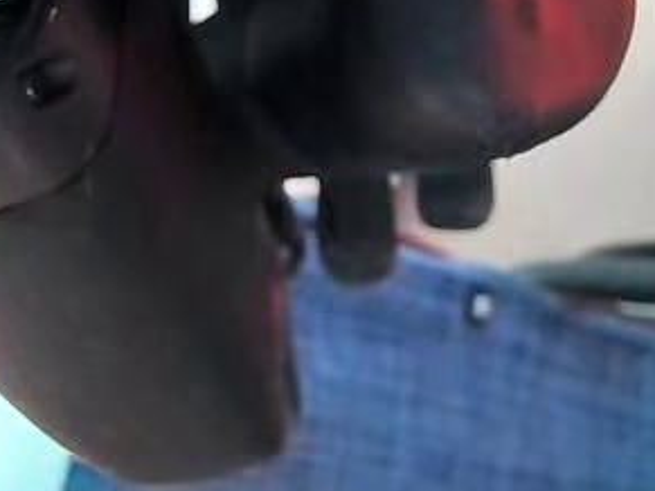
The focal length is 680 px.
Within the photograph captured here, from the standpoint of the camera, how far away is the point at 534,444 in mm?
317

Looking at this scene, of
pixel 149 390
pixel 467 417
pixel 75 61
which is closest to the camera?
pixel 75 61

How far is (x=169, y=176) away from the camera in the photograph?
68mm

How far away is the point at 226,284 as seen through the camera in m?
0.08

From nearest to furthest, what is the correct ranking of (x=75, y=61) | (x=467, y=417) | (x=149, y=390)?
(x=75, y=61) < (x=149, y=390) < (x=467, y=417)

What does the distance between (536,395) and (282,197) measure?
0.851ft

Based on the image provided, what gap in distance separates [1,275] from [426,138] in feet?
0.15

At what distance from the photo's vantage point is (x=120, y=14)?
0.06 meters

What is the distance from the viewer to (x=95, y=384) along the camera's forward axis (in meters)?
0.08

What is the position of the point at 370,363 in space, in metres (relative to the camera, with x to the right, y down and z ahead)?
(0.016, 0.045, 0.275)

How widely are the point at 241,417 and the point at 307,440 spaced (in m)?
0.17

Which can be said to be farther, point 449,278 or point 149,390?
point 449,278

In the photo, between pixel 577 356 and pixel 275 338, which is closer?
pixel 275 338

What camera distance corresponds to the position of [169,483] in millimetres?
91

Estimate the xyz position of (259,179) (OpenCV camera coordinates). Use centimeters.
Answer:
(-0.8, -0.8, 8.2)

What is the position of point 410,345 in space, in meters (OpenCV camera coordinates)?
(0.033, 0.039, 0.288)

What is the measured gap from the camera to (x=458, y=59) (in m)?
0.07

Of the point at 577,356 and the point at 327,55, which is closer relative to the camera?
the point at 327,55

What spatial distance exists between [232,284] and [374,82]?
2.8cm

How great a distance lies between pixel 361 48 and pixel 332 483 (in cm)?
20.8

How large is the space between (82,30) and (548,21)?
0.151ft

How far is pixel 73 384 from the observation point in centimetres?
7.5

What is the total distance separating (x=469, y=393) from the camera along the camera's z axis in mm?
301
